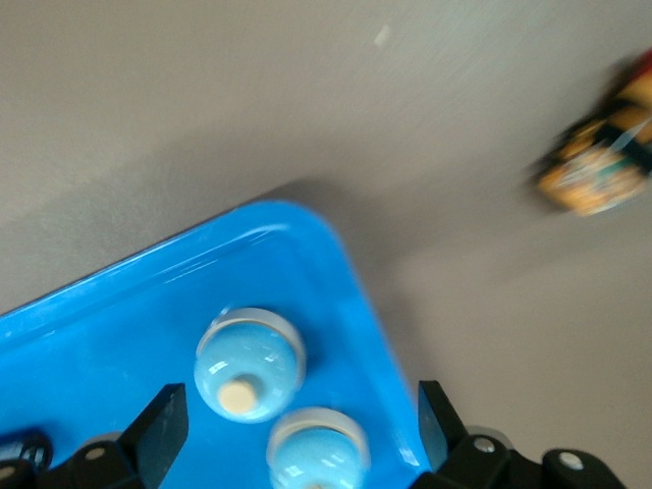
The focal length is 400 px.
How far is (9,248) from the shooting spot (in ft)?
0.78

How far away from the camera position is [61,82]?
0.21m

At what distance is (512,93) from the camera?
204mm

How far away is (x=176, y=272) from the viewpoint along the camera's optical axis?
0.781 ft

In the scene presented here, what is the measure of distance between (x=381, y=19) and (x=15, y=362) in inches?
12.32

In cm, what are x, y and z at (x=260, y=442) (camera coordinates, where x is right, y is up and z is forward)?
(-4.9, -14.0, 28.0)

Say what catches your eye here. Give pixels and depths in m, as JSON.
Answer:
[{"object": "tray", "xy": [121, 326], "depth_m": 0.253}]

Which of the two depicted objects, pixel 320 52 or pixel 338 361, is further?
pixel 338 361

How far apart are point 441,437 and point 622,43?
21.0 cm

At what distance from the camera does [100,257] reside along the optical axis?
24.0cm

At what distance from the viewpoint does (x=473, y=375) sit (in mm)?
259

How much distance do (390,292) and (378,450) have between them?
0.12m

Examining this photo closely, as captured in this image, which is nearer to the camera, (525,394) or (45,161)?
(45,161)

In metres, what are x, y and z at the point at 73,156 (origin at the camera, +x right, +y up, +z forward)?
(-0.144, 0.051, 0.220)

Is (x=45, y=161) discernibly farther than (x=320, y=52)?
Yes

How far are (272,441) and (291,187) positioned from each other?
167mm

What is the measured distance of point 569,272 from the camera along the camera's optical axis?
9.25 inches

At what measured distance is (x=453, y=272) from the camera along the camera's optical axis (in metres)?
0.24
